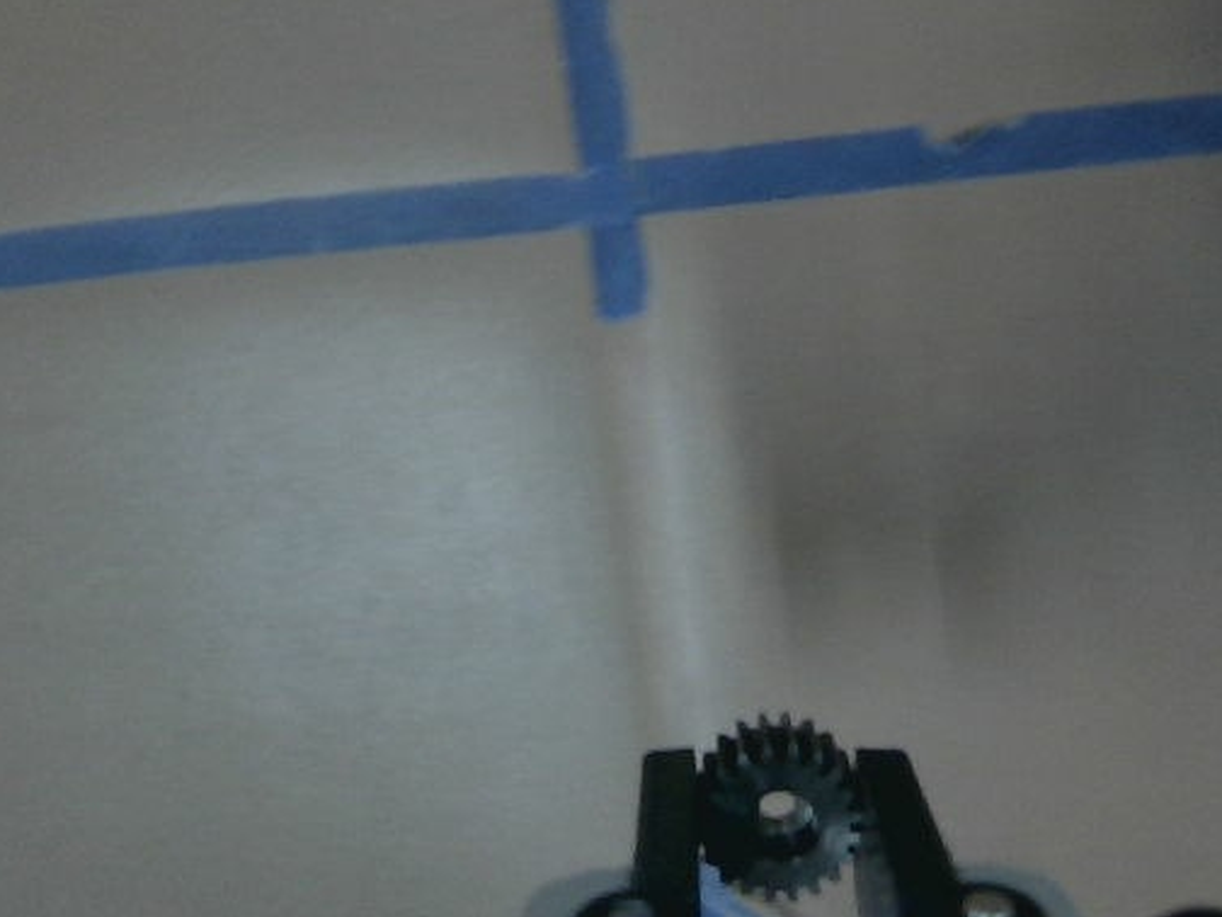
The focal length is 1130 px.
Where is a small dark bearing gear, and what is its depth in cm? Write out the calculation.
Pixel: (779, 809)
Edges: (777, 724), (784, 894)
Span in the image = √((784 - 777)² + (894 - 724)²) = 170 px
Actual span ≈ 2.2 cm
Depth = focal length · actual span / span in the image = 1130 · 2.2 / 170 = 14.6 cm
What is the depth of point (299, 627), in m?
0.211
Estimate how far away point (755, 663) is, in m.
0.209
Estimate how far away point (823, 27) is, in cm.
19.1
